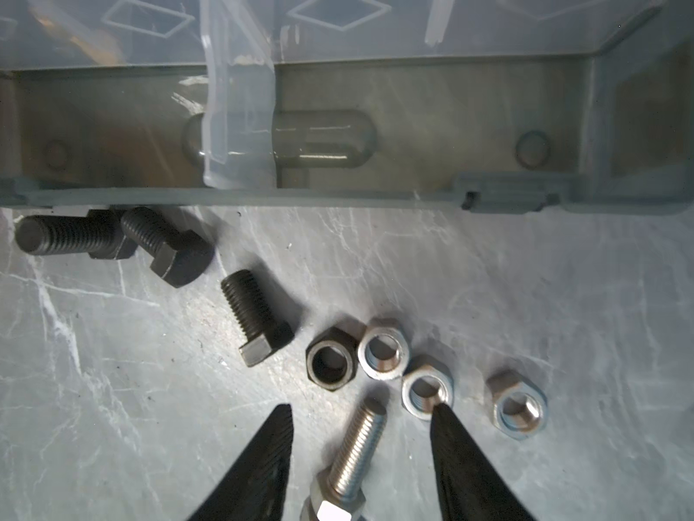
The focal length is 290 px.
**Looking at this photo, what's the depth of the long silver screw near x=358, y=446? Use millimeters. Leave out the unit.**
139

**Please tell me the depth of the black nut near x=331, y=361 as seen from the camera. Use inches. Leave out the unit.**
5.9

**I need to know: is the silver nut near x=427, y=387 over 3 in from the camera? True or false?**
true

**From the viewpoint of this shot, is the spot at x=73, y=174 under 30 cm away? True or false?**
true

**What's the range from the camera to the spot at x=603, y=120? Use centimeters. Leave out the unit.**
11.5

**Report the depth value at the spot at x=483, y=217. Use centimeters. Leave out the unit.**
13.4

